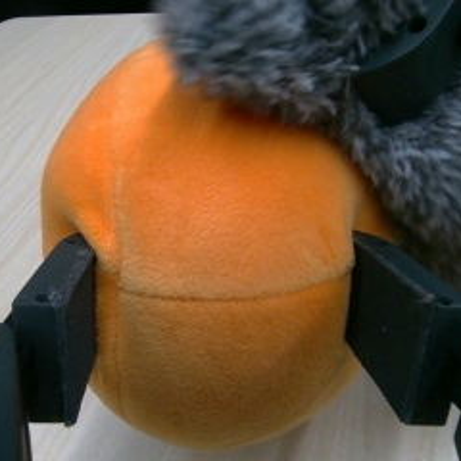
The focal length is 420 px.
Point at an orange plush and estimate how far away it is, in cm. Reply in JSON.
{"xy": [216, 202], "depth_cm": 7.6}
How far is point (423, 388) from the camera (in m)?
0.069
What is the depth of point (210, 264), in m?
0.075
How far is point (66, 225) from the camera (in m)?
0.090
